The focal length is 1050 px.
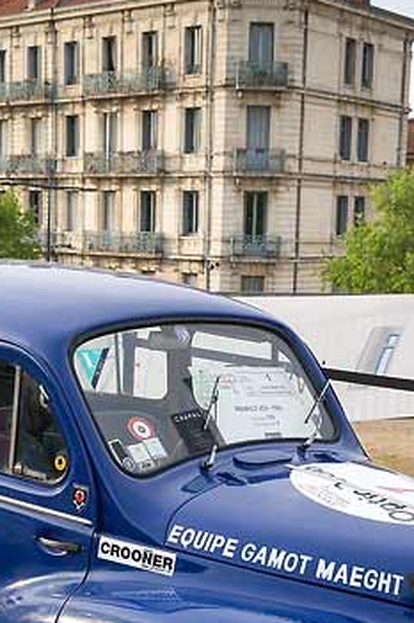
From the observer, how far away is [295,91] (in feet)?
103

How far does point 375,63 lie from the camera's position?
90.3ft

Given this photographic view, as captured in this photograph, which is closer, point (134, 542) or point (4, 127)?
point (134, 542)

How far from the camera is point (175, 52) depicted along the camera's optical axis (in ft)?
79.0

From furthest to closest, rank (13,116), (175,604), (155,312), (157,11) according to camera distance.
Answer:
(157,11), (13,116), (155,312), (175,604)

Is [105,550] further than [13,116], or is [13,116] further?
[13,116]

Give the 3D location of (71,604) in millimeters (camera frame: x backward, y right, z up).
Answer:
(-3077, -404, -875)

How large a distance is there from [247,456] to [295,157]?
30.9 metres

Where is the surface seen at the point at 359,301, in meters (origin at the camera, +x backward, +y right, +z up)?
(-11.33, 1.62, 0.09)

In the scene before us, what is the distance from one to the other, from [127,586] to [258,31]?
23.9 meters

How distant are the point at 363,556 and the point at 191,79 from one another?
26.4 metres

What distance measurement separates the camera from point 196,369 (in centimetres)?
370

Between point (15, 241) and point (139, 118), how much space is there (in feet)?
44.8

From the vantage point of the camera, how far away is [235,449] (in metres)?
3.57

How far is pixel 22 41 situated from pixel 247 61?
47.3ft

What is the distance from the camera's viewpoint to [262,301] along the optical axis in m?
9.83

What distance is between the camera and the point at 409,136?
133 ft

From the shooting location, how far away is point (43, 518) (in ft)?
10.9

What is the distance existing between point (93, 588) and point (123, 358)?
816 millimetres

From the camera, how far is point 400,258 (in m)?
39.1

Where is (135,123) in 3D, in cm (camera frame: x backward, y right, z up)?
(-2249, -150, 389)

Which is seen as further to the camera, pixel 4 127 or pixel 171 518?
pixel 4 127

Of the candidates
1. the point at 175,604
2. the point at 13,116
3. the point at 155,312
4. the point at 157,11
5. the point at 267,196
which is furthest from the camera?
the point at 267,196
